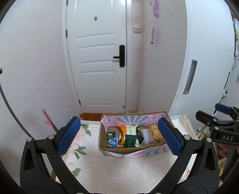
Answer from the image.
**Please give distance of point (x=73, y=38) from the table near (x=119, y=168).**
1.291 metres.

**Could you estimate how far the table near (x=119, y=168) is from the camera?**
0.274 metres.

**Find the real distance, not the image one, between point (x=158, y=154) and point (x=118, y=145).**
0.189 metres.

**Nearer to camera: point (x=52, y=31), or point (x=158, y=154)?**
Point (x=158, y=154).

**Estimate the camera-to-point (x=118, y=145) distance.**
0.354 metres.

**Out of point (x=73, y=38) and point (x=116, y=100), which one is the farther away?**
Point (x=116, y=100).

